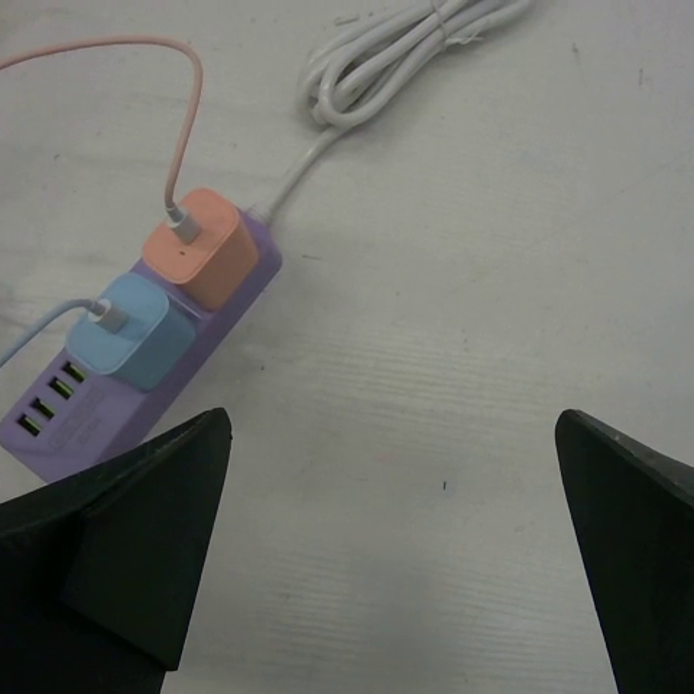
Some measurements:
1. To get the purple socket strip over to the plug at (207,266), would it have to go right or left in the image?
right
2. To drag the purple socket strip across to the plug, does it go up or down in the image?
up
